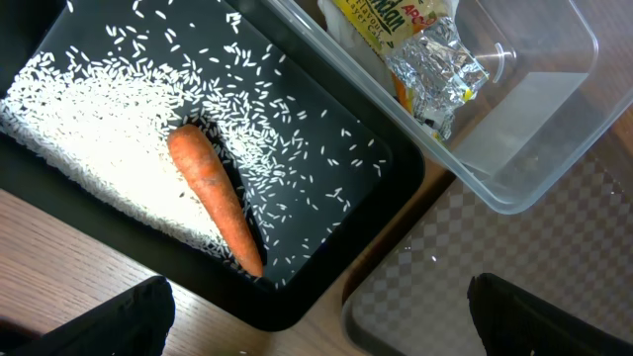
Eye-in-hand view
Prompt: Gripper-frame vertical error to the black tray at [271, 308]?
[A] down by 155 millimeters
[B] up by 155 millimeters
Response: [A]

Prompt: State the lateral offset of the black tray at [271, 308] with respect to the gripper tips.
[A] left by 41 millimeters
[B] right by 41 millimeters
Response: [A]

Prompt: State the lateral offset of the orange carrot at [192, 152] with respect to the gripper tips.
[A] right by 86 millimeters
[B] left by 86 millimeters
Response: [B]

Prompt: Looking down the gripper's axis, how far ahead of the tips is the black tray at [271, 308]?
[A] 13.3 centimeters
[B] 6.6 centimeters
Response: [A]

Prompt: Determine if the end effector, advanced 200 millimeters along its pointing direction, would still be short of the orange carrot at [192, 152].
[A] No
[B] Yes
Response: [A]

